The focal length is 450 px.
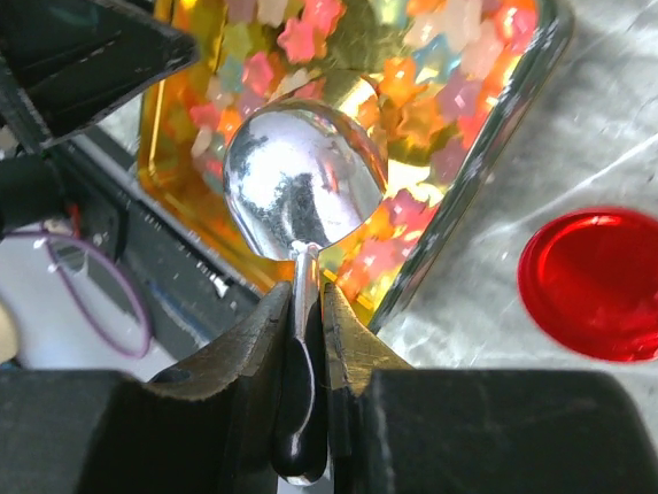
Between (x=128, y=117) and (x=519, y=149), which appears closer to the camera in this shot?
(x=519, y=149)

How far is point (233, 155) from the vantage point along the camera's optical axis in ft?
0.48

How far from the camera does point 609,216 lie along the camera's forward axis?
0.18 metres

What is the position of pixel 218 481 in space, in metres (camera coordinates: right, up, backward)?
(-0.015, -0.032, -0.062)

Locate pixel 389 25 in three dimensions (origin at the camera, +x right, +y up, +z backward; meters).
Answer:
(0.027, 0.097, -0.195)

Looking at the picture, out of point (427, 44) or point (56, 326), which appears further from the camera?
point (56, 326)

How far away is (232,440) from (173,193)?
23.9cm

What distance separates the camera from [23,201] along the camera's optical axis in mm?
380

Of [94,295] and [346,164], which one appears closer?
[346,164]

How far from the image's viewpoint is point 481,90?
181 mm

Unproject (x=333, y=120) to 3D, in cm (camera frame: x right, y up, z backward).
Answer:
(0.1, 4.1, -14.4)

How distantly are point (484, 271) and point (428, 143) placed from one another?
0.222 ft

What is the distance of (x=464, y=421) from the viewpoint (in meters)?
0.03

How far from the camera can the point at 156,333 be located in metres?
0.41

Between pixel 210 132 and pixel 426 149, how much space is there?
142mm

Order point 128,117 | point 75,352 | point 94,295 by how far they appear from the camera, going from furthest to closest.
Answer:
1. point 75,352
2. point 94,295
3. point 128,117

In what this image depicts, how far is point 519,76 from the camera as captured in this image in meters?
0.14

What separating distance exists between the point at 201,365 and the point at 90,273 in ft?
1.42

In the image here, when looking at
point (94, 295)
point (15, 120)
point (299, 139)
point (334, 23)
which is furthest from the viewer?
point (94, 295)

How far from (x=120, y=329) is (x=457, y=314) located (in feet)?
1.18

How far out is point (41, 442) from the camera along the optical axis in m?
0.03

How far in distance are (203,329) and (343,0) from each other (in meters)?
0.27

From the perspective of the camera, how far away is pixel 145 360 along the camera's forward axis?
17.54 inches
